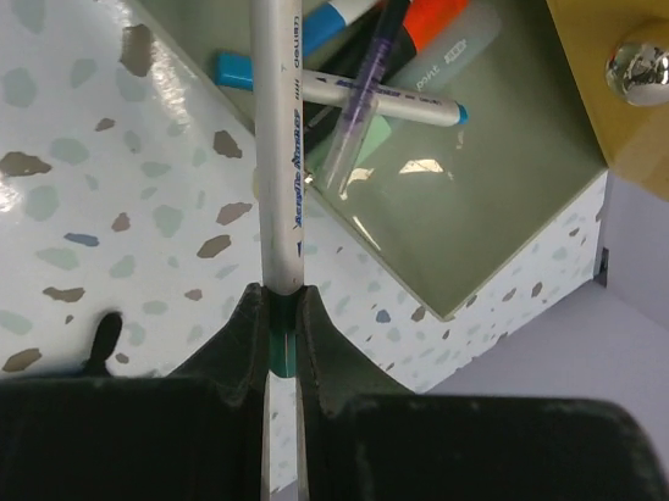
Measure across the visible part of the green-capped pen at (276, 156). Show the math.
True size ≈ 1.1 cm
Edges: (256, 157), (302, 156)
Size in pixels = sqrt((302 - 256)^2 + (157 - 156)^2) = 46 px
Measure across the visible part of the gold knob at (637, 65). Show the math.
True size ≈ 1.7 cm
Edges: (637, 43), (637, 106)
Size in pixels = 106 - 43 = 63 px
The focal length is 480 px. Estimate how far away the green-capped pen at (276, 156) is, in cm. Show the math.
Distance from the camera = focal length * true size / size in pixels = 480 * 1.1 / 46 = 11.5 cm
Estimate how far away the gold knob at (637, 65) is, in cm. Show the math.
Distance from the camera = focal length * true size / size in pixels = 480 * 1.7 / 63 = 13.0 cm
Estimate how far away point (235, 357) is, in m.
0.084
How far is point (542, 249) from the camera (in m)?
0.428
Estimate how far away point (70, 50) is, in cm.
19.1
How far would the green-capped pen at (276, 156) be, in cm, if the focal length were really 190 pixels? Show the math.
Distance from the camera = focal length * true size / size in pixels = 190 * 1.1 / 46 = 4.5 cm
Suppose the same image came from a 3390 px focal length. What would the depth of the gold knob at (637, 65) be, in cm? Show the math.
Distance from the camera = focal length * true size / size in pixels = 3390 * 1.7 / 63 = 91.5 cm
